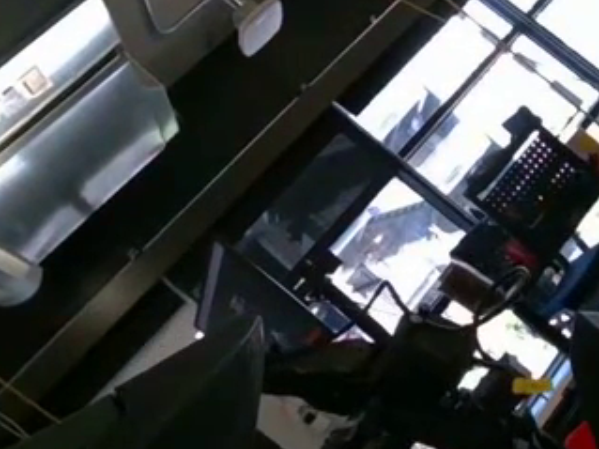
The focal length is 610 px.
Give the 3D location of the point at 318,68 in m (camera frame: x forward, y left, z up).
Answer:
(3.748, -0.125, 0.950)

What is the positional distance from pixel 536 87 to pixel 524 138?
1.438 metres

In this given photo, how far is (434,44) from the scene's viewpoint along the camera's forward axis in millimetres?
3921

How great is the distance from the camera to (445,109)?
12.445 ft

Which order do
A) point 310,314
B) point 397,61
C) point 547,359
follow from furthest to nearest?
point 397,61
point 547,359
point 310,314

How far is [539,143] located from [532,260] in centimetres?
51.9

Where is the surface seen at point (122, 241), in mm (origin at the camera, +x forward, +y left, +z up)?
(3499, 963, -95)

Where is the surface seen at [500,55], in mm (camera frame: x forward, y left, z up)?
(3885, -1317, 1107)

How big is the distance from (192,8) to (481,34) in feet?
6.062

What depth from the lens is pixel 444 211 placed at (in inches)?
142.89

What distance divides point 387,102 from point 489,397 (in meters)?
3.424

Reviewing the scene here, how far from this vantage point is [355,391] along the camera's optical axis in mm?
595

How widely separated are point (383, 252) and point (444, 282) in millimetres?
582

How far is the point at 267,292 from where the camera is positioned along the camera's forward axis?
133.0cm

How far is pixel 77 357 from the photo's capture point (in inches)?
131.81

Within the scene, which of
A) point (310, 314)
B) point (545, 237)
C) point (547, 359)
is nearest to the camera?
point (310, 314)

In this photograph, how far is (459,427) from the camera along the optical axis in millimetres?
570

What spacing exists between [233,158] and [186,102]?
0.454m

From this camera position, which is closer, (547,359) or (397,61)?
(547,359)

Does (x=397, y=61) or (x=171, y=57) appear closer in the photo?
(x=171, y=57)

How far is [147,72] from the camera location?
319.8cm

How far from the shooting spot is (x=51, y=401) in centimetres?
343.4

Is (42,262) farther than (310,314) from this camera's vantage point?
Yes
